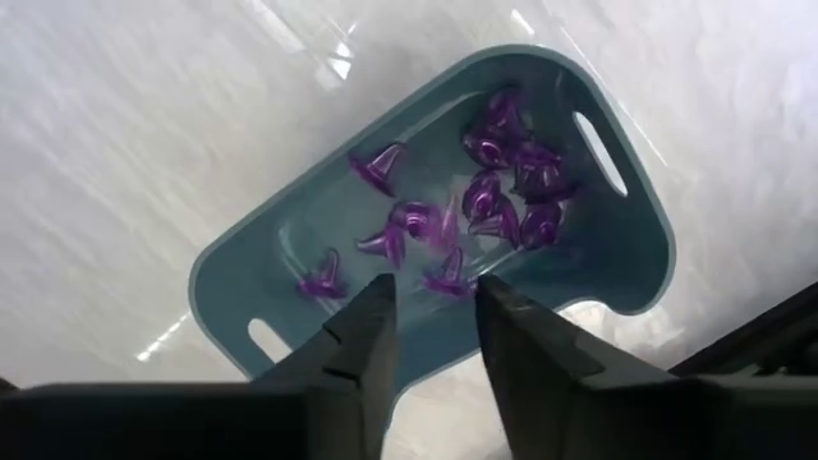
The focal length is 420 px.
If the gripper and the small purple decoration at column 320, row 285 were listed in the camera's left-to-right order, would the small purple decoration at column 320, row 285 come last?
no
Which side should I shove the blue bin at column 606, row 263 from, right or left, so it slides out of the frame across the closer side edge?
left
